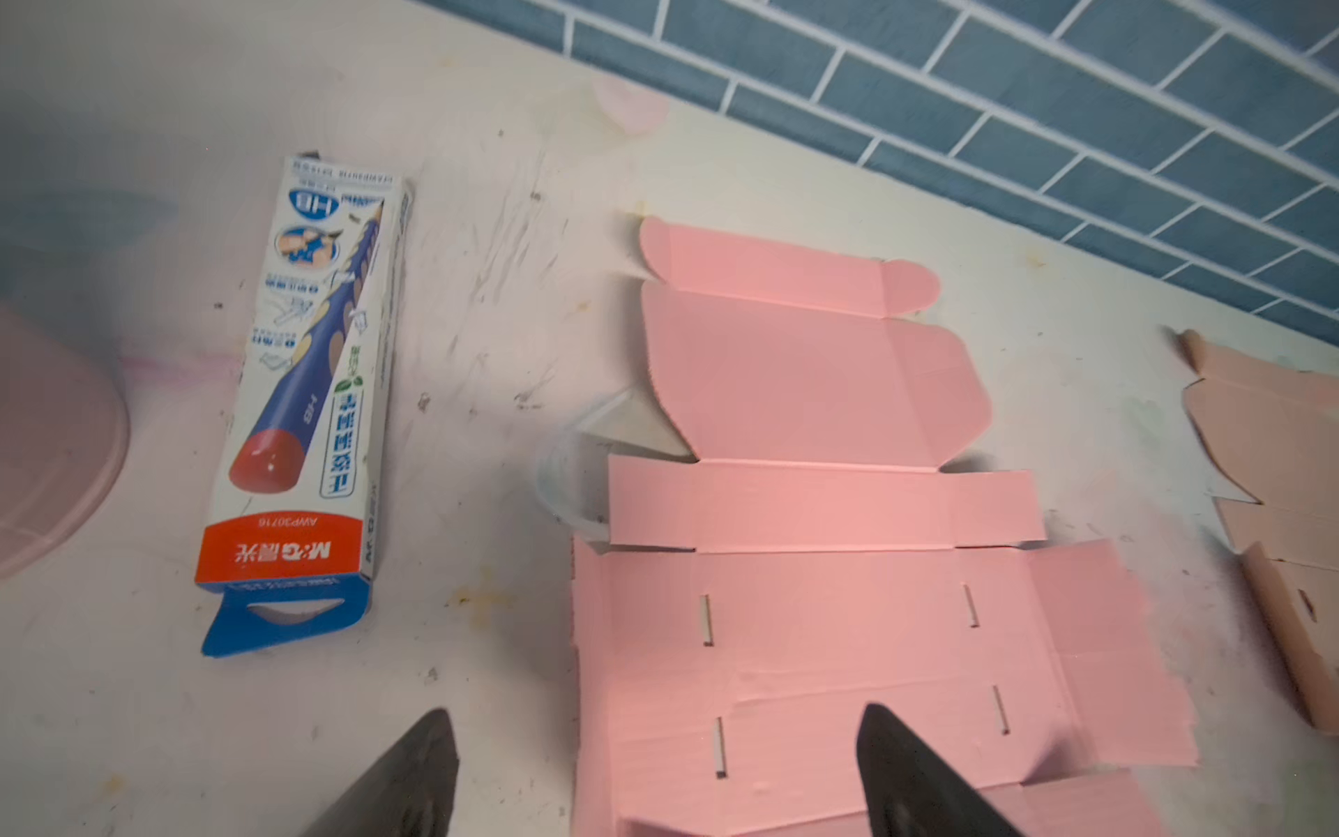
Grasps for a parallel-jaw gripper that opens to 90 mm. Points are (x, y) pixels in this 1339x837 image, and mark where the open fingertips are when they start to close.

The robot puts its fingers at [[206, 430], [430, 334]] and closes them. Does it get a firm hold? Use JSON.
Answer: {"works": true}

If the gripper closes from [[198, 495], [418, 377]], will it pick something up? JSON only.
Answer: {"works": true}

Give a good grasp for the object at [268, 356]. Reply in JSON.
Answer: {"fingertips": [[227, 372], [418, 377]]}

